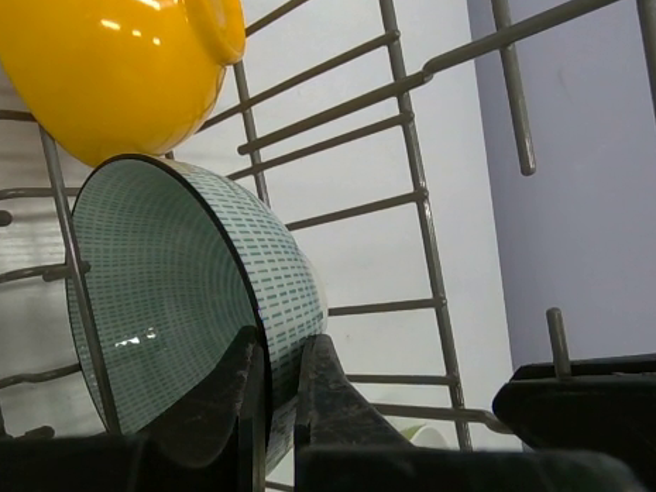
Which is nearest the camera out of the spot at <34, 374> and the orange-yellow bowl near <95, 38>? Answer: orange-yellow bowl near <95, 38>
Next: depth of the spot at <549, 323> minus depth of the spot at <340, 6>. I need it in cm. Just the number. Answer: -28.6
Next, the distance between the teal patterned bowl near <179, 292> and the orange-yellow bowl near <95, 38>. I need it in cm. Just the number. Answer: 8.8
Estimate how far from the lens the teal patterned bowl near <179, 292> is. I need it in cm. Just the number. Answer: 20.2
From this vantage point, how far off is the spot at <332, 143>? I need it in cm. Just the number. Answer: 22.2
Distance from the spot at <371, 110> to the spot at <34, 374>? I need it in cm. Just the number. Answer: 33.6
